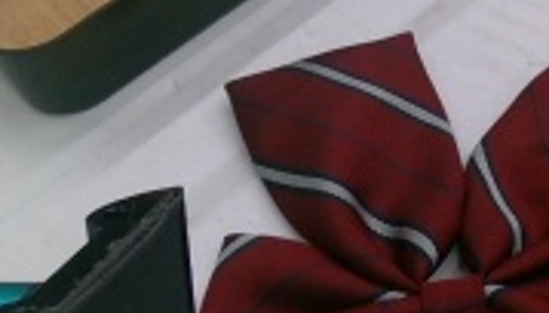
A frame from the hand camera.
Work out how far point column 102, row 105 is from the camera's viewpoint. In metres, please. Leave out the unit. 0.230
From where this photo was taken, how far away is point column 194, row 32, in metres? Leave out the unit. 0.240
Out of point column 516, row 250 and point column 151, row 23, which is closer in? point column 516, row 250
